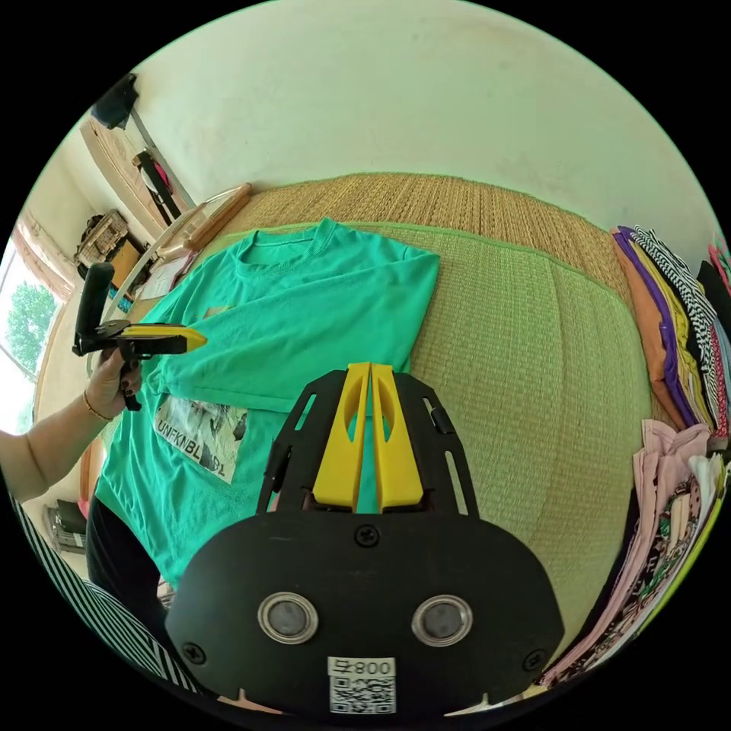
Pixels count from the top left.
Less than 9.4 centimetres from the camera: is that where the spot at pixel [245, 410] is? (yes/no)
No

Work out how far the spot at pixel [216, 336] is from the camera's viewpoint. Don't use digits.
Twenty-seven centimetres

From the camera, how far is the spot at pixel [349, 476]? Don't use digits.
Six centimetres

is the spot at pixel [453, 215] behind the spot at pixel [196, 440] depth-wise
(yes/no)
Yes

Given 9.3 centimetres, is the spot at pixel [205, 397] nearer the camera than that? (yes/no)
No

